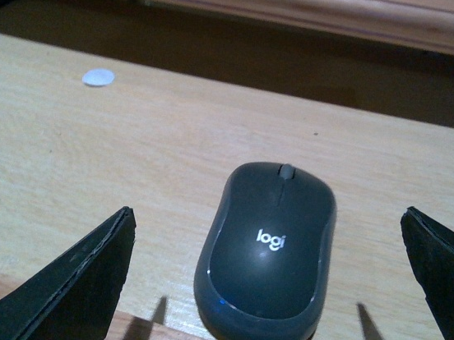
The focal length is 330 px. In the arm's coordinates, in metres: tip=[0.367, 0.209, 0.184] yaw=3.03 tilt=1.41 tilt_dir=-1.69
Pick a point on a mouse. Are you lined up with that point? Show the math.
Mouse: pixel (267, 250)
Spot straight below the gripper: (252, 284)
Error right in the image ~ 0.006 m
Error up in the image ~ 0.012 m
Image right, in the arm's axes = (cos(yaw), sin(yaw)) = (cos(3.03), sin(3.03)) = (-0.994, 0.111)
Image up, in the arm's axes = (-sin(yaw), cos(yaw)) = (-0.111, -0.994)
Move = error right * image right + error up * image up = 0.006 * (-0.994, 0.111) + 0.012 * (-0.111, -0.994) = (-0.007, -0.011) m
Target = tip + move = (0.367, 0.209) + (-0.007, -0.011) = (0.360, 0.198) m
Distance to move = sqrt((-0.007)**2 + (-0.011)**2) = 0.013 m
Lined up (within 0.02 m)? 0.013 < 0.02, so yes
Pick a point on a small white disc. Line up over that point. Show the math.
Small white disc: pixel (99, 78)
Spot straight below the gripper: (252, 284)
Error right in the image ~ -0.118 m
Error up in the image ~ 0.174 m
Image right, in the arm's axes = (cos(yaw), sin(yaw)) = (cos(3.03), sin(3.03)) = (-0.994, 0.111)
Image up, in the arm's axes = (-sin(yaw), cos(yaw)) = (-0.111, -0.994)
Move = error right * image right + error up * image up = -0.118 * (-0.994, 0.111) + 0.174 * (-0.111, -0.994) = (0.098, -0.186) m
Target = tip + move = (0.367, 0.209) + (0.098, -0.186) = (0.465, 0.023) m
Distance to move = sqrt(0.098**2 + (-0.186)**2) = 0.210 m
Lined up already (within 0.02 m)? 0.210 >= 0.02, so no
